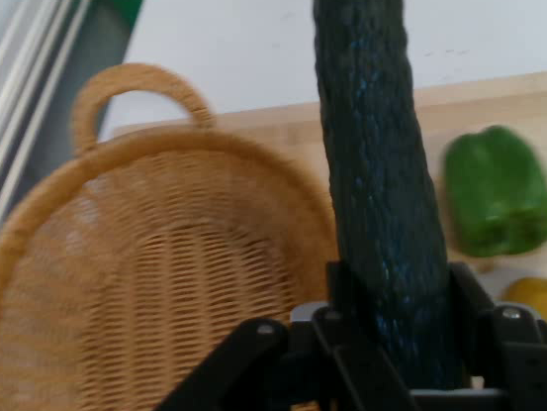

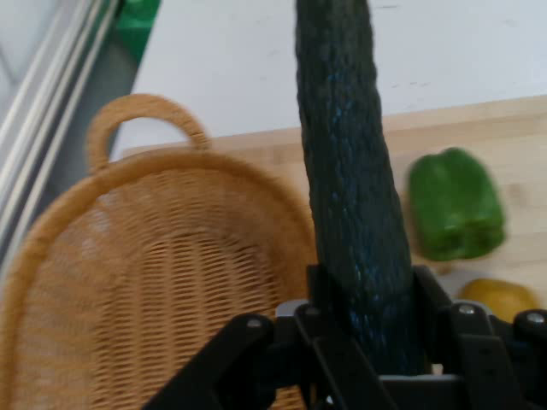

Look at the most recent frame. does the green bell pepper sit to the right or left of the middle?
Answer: Right
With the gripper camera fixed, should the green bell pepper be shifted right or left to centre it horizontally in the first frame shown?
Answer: Left
